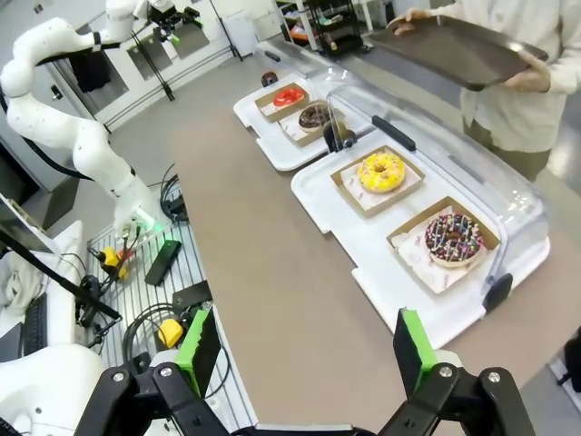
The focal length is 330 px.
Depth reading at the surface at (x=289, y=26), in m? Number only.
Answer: 3.34
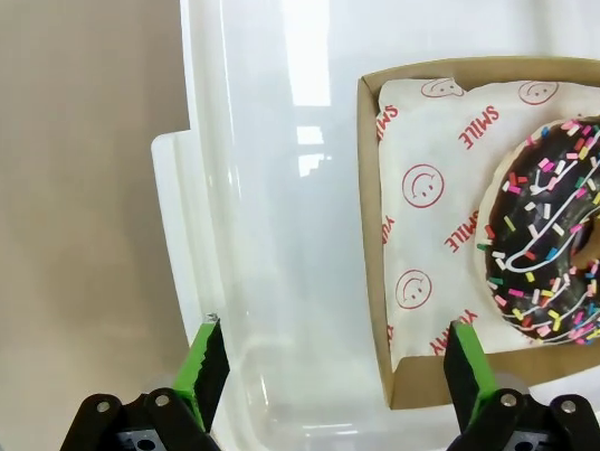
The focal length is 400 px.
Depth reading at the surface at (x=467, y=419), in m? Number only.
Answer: 0.11
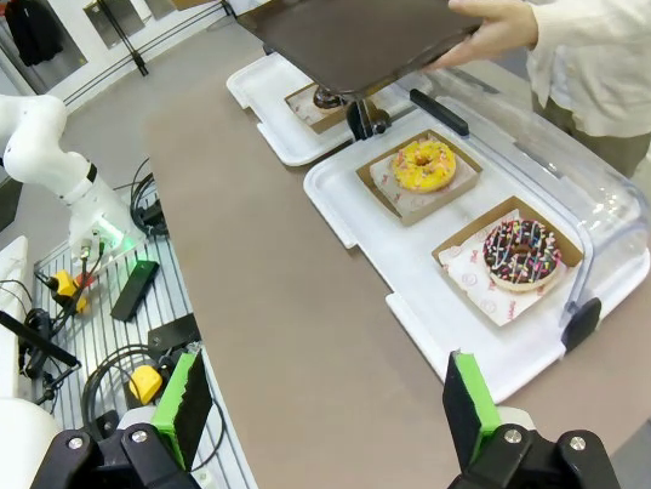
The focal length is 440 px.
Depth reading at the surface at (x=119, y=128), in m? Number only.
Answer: 3.09
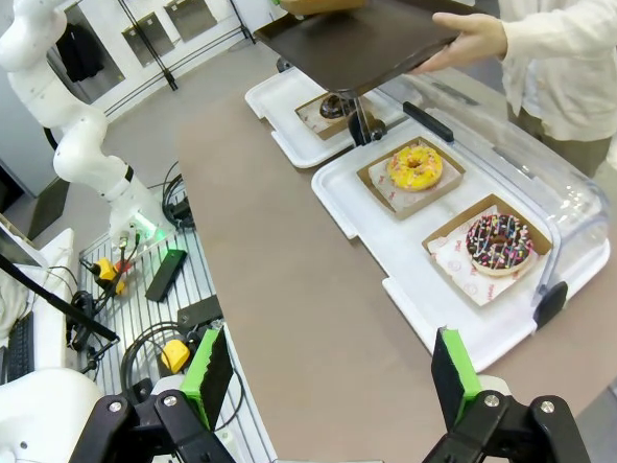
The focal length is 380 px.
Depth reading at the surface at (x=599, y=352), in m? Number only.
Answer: 0.36
